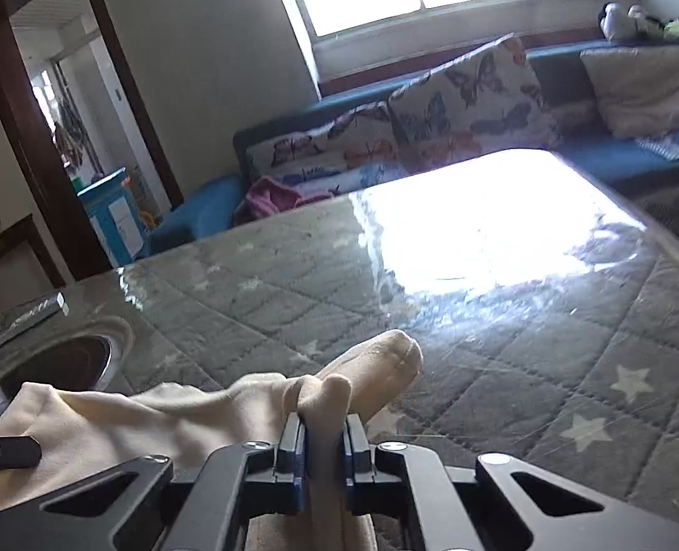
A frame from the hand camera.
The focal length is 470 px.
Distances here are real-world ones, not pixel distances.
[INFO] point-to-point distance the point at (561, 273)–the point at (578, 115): 1.84 m
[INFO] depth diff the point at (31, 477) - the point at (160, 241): -1.21 m
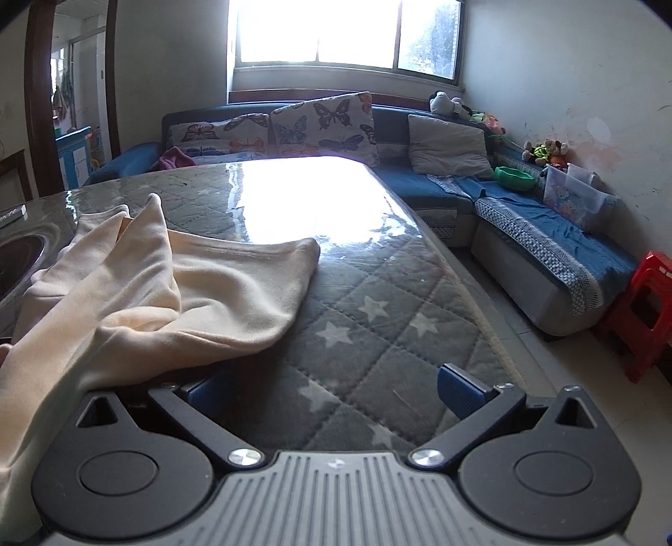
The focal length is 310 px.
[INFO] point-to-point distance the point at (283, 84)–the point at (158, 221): 2.58 m
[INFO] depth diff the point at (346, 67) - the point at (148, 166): 0.88 m
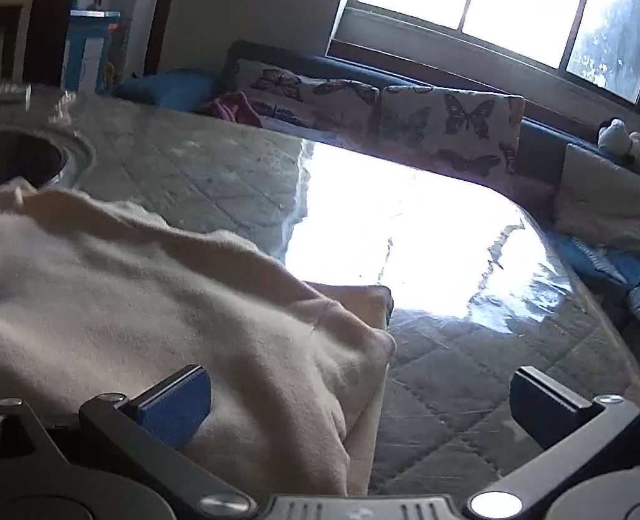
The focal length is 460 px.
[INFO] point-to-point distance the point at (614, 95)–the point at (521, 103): 1.34 m
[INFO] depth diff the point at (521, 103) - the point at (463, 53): -0.67 m
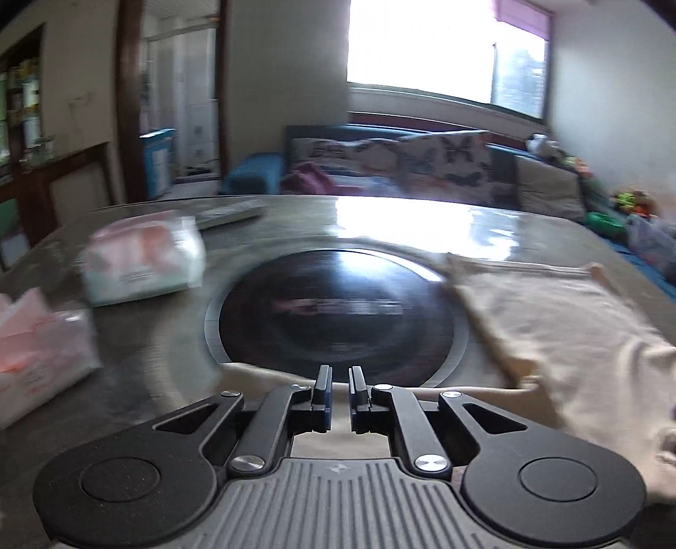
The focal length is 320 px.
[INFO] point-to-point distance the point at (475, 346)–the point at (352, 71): 2.78 m
